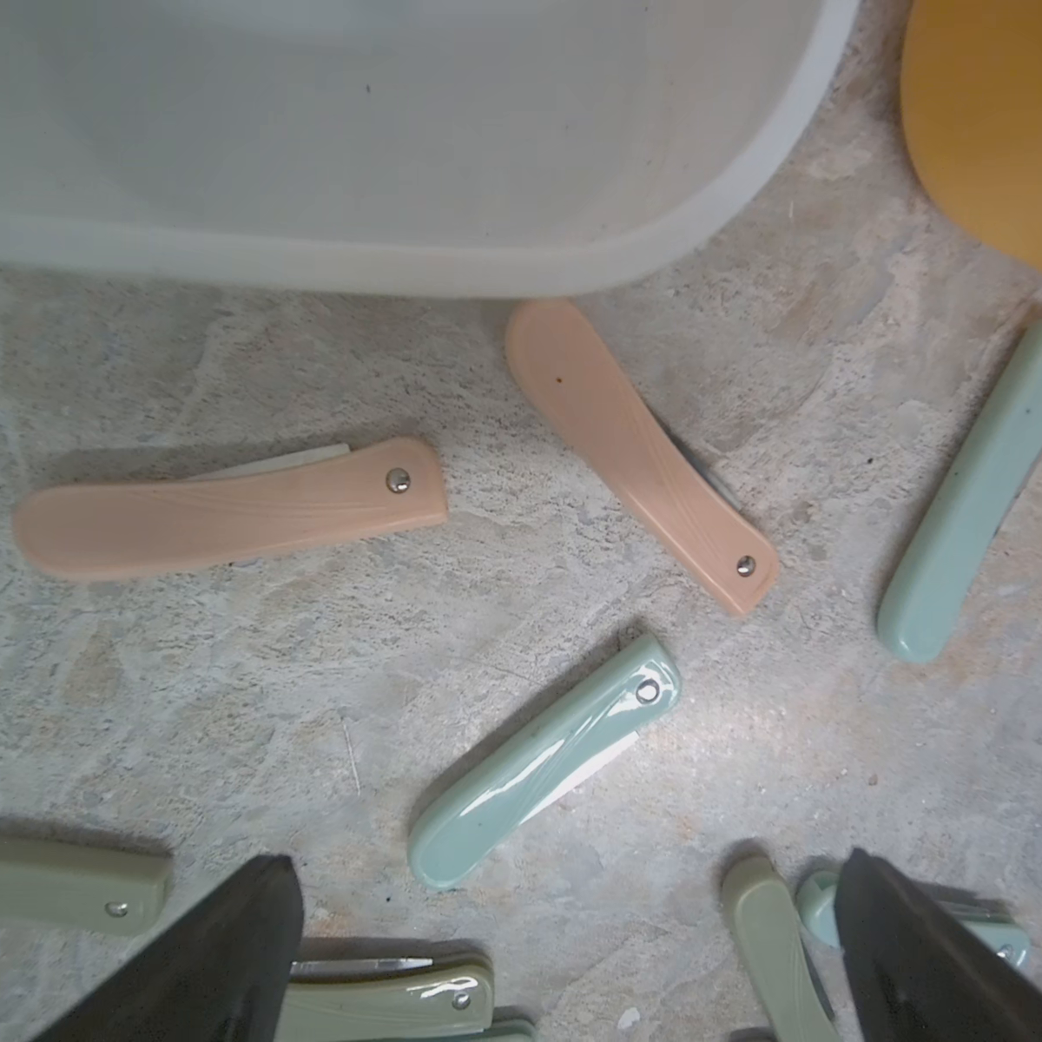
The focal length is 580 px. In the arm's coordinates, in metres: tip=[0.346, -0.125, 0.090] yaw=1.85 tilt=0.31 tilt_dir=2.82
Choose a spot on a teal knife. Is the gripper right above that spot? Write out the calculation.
Teal knife: pixel (578, 735)
Going straight down, the gripper lands at: (526, 665)
Offset right in the image ≈ 0.014 m
Offset up in the image ≈ -0.016 m
Image right, in the arm's axes = (cos(yaw), sin(yaw)) = (cos(1.85), sin(1.85)) = (-0.276, 0.961)
Image up, in the arm's axes = (-sin(yaw), cos(yaw)) = (-0.961, -0.276)
Move = offset right × image right + offset up × image up = 0.014 × (-0.276, 0.961) + (-0.016) × (-0.961, -0.276) = (0.012, 0.018) m
Target = tip + move = (0.346, -0.125) + (0.012, 0.018) = (0.358, -0.107) m
Distance to move = √(0.012² + 0.018²) = 0.022 m
Lined up (within 0.02 m)? 0.022 ≥ 0.02, so no
